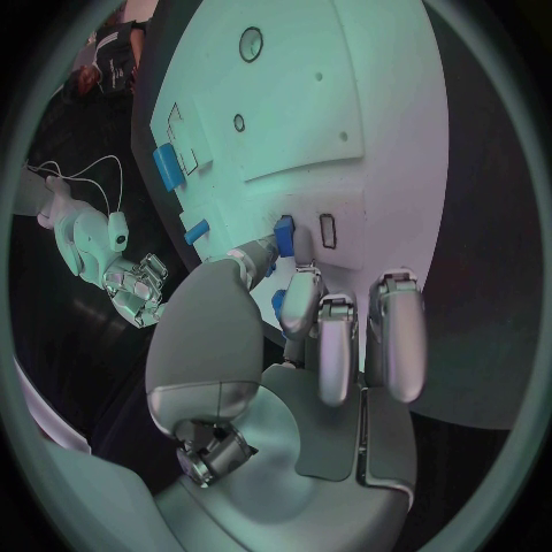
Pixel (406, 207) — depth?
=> Approx. 7.5cm.
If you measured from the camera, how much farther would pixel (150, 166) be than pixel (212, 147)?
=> Approx. 15.6cm.
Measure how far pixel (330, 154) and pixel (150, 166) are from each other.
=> Approx. 47.6cm.
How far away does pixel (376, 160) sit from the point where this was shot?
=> Approx. 7.2cm.
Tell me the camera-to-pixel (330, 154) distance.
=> Approx. 8.1cm.
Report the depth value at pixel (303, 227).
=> Approx. 12.3cm.
